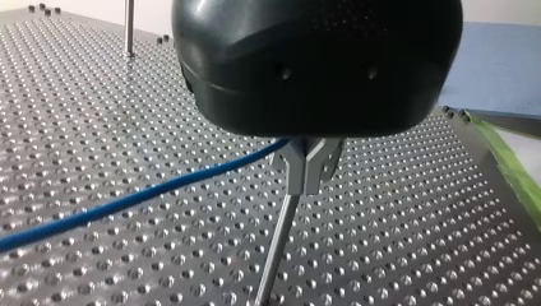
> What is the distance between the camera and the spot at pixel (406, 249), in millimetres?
320 millimetres
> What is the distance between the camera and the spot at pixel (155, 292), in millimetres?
231 millimetres
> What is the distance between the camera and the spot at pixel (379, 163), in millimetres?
451 millimetres
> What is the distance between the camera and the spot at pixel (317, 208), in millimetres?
344 millimetres
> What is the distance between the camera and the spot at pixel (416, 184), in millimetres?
430 millimetres
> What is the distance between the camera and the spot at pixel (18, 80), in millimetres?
438 millimetres
